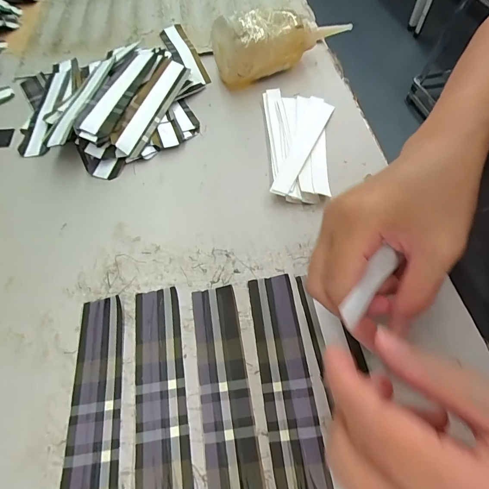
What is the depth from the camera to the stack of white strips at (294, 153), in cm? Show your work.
Opposite edges: (299, 95), (294, 202)
Real size parallel to the image plane ≈ 10.4 cm
Size in the image = √((299 − 294)² + (202 − 95)²) = 107 px
Focal length ≈ 350 px
Depth = focal length × real size / size in the image = 350 × 10.4 / 107 = 34.0 cm
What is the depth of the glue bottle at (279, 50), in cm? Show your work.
Opposite edges: (219, 76), (350, 23)
Real size parallel to the image plane ≈ 16.5 cm
Size in the image = √((350 − 219)² + (76 − 23)²) = 141 px
Depth = focal length × real size / size in the image = 350 × 16.5 / 141 = 41.0 cm
